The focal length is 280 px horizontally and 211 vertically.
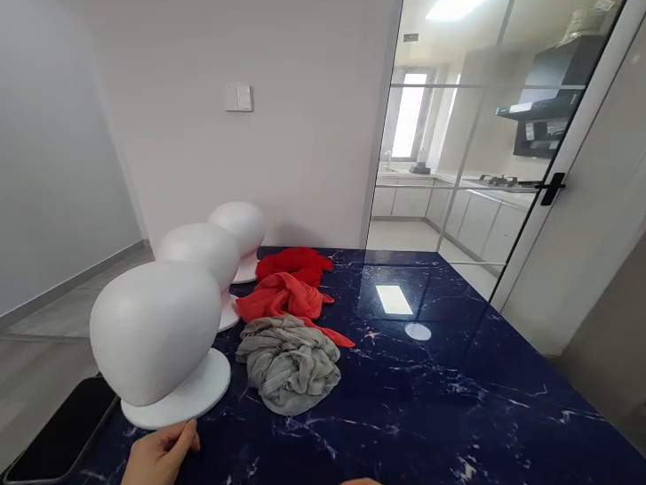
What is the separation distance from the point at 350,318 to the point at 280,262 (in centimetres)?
30.4

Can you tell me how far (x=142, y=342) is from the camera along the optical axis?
0.32m

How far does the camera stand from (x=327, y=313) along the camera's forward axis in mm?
674

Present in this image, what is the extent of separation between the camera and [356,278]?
84.1 cm

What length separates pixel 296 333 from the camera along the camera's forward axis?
52.5 cm

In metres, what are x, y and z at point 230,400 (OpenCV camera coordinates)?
(-0.148, 0.330, 0.459)

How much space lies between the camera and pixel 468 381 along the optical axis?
0.52 metres

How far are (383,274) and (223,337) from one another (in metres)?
0.50

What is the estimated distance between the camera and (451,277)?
873 millimetres

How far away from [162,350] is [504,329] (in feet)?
2.21

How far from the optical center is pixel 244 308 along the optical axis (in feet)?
2.03

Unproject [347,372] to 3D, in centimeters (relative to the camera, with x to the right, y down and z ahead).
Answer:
(4.2, 30.1, 51.8)

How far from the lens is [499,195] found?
7.500ft

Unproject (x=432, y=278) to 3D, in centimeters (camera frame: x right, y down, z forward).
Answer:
(32.2, 13.6, 86.0)

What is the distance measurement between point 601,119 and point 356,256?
1.07 meters

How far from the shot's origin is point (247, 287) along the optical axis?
2.524 feet
